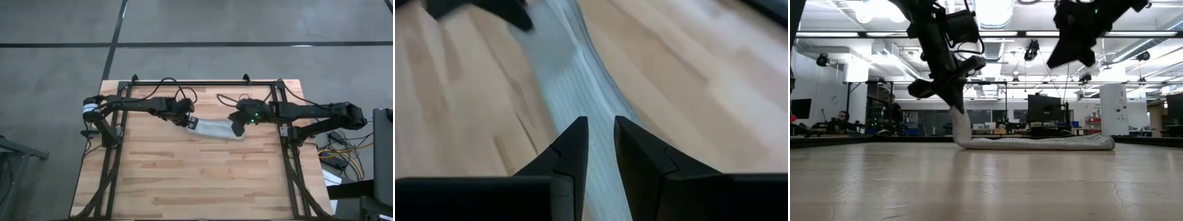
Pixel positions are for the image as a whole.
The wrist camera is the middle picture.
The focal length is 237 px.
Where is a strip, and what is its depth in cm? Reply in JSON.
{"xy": [569, 69], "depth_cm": 34.5}
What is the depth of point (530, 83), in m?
0.351
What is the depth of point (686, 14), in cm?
35.2
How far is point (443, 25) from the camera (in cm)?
45.4
